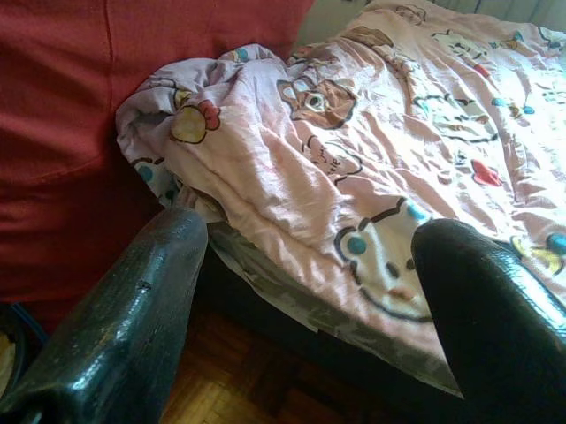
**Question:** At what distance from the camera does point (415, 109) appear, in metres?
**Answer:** 0.767 m

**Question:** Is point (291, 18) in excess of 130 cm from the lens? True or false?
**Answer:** false

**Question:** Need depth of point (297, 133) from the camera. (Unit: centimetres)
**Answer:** 62.3 cm

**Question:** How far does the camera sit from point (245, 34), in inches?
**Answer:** 30.2 in

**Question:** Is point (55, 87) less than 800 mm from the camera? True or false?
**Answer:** true

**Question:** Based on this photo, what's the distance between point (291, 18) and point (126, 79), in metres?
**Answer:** 0.484 m

